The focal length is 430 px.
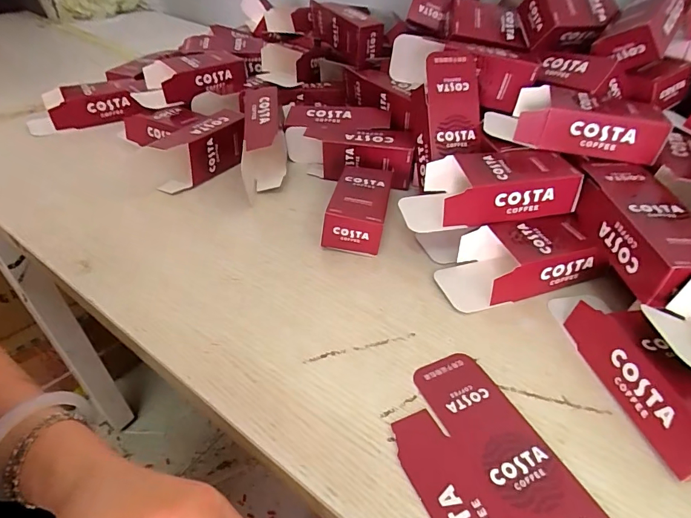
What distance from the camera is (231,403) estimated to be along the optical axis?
0.295 m

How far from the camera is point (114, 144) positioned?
1.951 ft

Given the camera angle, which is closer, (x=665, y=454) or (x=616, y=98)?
(x=665, y=454)

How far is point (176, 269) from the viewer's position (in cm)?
40.1

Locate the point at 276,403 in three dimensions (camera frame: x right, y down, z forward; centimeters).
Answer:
(-4.9, 10.1, 29.8)

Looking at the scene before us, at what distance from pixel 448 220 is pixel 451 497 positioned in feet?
0.758

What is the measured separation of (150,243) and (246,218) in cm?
10.2

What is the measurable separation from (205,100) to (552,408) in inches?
22.31

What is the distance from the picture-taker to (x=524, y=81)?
0.464 m

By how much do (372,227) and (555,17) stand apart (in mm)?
315

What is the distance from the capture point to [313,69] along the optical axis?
0.663m

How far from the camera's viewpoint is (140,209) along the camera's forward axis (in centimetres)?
47.7

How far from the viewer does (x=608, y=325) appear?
318 millimetres

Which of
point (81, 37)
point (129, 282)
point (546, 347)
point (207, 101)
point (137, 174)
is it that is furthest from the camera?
point (81, 37)

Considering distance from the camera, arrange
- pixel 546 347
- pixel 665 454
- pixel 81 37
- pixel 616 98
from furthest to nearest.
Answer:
pixel 81 37 > pixel 616 98 > pixel 546 347 > pixel 665 454

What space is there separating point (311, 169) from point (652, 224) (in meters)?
0.369

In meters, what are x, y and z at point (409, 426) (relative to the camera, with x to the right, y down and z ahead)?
(0.043, 0.112, 0.285)

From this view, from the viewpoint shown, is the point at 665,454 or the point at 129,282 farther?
the point at 129,282

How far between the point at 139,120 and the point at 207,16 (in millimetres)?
699

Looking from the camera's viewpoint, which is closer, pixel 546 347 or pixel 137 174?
pixel 546 347

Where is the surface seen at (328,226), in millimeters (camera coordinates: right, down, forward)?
(-17, -31, 410)

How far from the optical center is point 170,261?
0.410 metres

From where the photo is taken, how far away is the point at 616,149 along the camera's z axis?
0.406 meters
